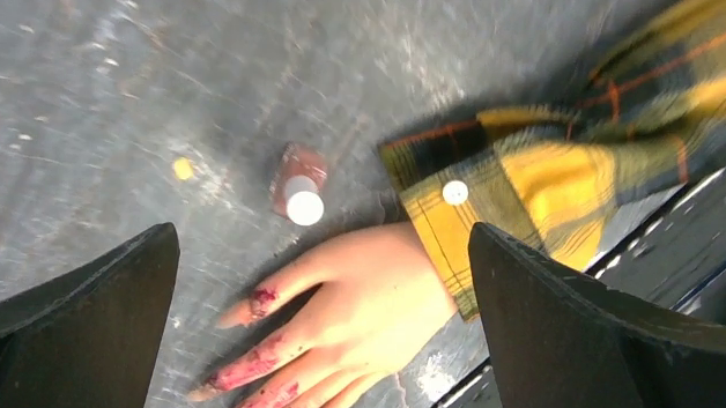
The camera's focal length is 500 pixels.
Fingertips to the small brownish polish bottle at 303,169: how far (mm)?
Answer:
102 mm from the fingertips.
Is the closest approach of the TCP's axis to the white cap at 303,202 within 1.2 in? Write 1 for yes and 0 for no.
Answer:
0
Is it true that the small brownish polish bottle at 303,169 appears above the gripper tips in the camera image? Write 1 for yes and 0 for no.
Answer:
1.
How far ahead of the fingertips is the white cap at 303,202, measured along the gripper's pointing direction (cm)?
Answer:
Looks like 5.1 cm.
